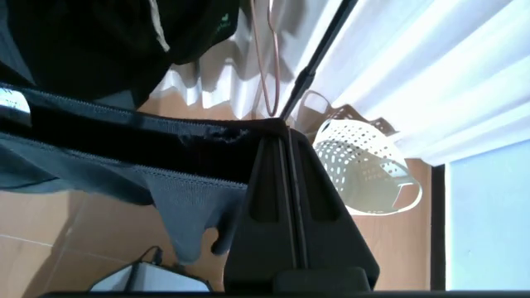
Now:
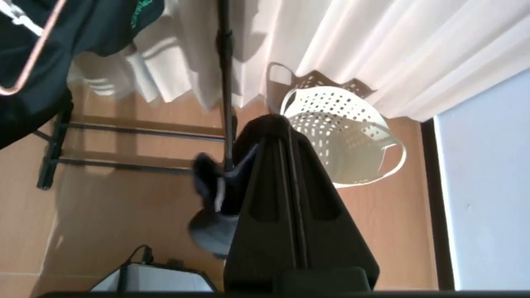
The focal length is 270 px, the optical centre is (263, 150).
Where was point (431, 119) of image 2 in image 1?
[442, 165]
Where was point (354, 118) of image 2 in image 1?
[375, 153]
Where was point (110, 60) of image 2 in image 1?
hidden
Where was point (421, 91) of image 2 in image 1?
[439, 139]
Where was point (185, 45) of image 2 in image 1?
[239, 66]
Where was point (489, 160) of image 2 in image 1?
[494, 212]
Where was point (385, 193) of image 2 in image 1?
[391, 227]
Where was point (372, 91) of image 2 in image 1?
[395, 131]
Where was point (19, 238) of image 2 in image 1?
[50, 211]
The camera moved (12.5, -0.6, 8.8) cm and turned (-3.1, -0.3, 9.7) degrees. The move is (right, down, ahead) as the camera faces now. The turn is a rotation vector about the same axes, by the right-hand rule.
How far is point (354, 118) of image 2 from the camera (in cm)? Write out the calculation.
In image 1: (375, 153)
Lens distortion: small
With the camera's turn undone = (375, 153) rotated by (3.1, 0.3, -9.7) degrees = (375, 119)
Parallax in x = 375 - 354 = 21 px
Pixels from centre = 375 - 263 = 112 px
Depth = (focal length * move right - pixels from centre * move ahead) / parallax = (270 * 12.5 - 112 * 8.8) / 21 = (3375 - 985.6) / 21 = 2389.4 / 21 = 113.8 cm
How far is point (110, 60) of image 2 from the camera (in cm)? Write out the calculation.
In image 1: hidden, so can't triangulate
Estimated depth ≈ 103.8 cm
